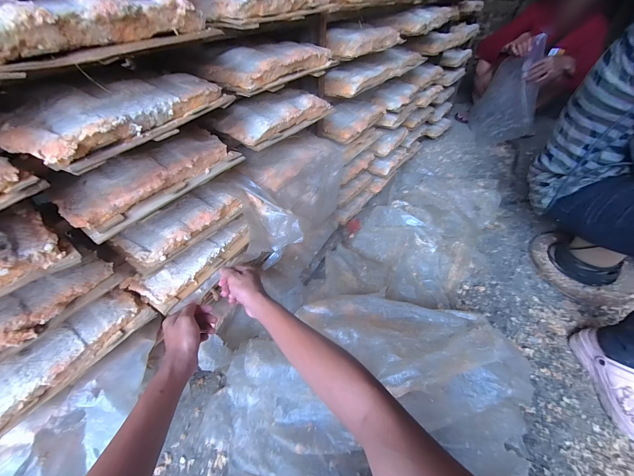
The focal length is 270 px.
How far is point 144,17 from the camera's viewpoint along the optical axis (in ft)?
0.872

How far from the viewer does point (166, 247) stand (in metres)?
0.407

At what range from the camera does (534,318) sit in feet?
2.562

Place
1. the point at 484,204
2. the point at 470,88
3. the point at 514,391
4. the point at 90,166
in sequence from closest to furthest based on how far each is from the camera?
the point at 90,166 → the point at 514,391 → the point at 484,204 → the point at 470,88

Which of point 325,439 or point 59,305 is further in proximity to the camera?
point 325,439

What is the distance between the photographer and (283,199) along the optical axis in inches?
21.98

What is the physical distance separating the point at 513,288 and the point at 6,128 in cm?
113.3

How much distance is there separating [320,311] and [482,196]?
929 millimetres

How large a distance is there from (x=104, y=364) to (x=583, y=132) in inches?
40.86

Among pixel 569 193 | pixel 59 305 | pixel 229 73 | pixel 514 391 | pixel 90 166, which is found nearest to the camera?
pixel 90 166

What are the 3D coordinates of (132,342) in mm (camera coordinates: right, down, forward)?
(-304, 171, 440)

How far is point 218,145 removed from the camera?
1.385 feet

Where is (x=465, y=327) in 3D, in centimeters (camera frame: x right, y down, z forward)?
(33.4, 20.1, 60.3)

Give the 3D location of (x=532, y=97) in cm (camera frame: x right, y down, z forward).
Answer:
(103.2, -67.2, 127.8)

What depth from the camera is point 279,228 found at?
1.656ft

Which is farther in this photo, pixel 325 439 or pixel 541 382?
pixel 541 382

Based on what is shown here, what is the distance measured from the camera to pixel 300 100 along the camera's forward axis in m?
0.515

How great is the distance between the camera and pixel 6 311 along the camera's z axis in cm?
32.1

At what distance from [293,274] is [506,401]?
516 millimetres

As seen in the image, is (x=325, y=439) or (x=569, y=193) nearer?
(x=325, y=439)

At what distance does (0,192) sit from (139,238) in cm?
17.8

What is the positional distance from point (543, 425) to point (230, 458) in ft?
2.245

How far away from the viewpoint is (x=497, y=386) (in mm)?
546
